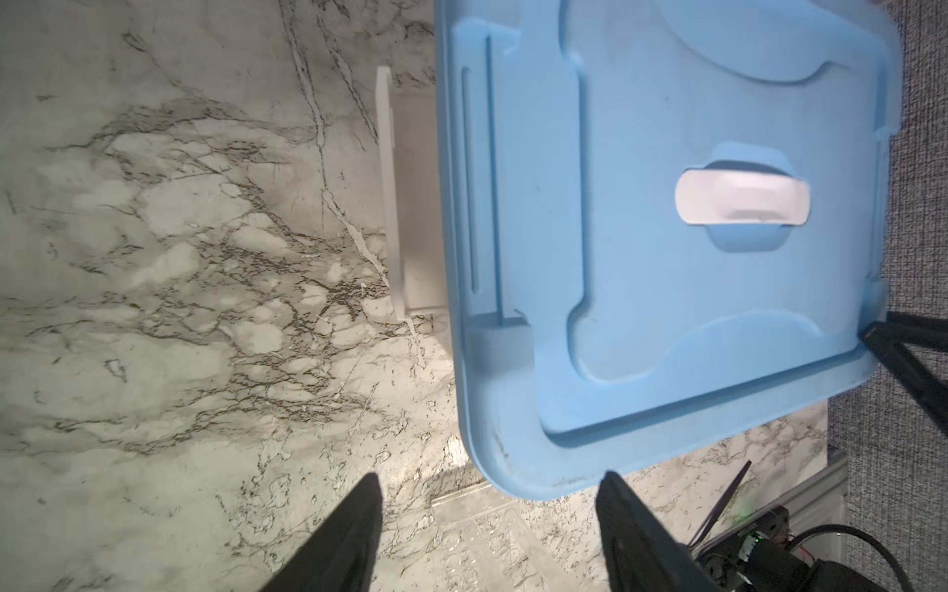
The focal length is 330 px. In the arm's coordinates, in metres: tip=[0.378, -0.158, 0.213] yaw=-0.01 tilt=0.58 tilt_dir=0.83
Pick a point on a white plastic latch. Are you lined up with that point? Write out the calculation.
White plastic latch: at (719, 196)
Going straight down, the gripper lands at: (386, 356)
Offset right in the image ≈ 0.136 m
Offset up in the image ≈ 0.097 m
Image right, in the arm's axes = (cos(yaw), sin(yaw)) = (cos(-0.01), sin(-0.01)) = (1.000, -0.010)
Image up, in the arm's axes = (-sin(yaw), cos(yaw)) = (0.010, 1.000)
Move = offset right * image right + offset up * image up = 0.136 * (1.000, -0.010) + 0.097 * (0.010, 1.000) = (0.137, 0.096) m
New position = tip + move = (0.378, -0.158) + (0.137, 0.096) = (0.515, -0.062) m
Length of the move = sqrt(0.137^2 + 0.096^2) = 0.167 m
Lined up (within 0.02 m)? 0.167 >= 0.02, so no
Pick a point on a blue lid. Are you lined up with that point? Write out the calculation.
Blue lid: at (643, 331)
Going straight down, the gripper lands at: (386, 356)
Offset right in the image ≈ 0.091 m
Offset up in the image ≈ 0.036 m
Image right, in the arm's axes = (cos(yaw), sin(yaw)) = (cos(-0.01), sin(-0.01)) = (1.000, -0.010)
Image up, in the arm's axes = (-sin(yaw), cos(yaw)) = (0.010, 1.000)
Move = offset right * image right + offset up * image up = 0.091 * (1.000, -0.010) + 0.036 * (0.010, 1.000) = (0.091, 0.035) m
New position = tip + move = (0.378, -0.158) + (0.091, 0.035) = (0.469, -0.123) m
Length of the move = sqrt(0.091^2 + 0.035^2) = 0.097 m
Lined up (within 0.02 m)? 0.097 >= 0.02, so no
